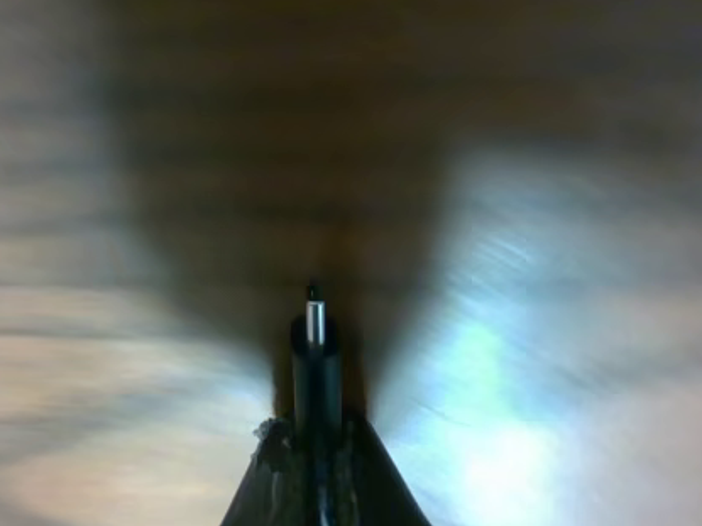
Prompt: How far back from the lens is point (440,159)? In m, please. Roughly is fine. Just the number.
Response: 0.07

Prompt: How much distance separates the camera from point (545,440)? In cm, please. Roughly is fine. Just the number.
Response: 10

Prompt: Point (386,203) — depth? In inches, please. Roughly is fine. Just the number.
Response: 3

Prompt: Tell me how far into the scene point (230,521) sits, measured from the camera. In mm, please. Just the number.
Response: 62

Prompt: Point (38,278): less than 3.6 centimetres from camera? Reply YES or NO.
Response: NO

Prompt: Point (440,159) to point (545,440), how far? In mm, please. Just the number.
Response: 55

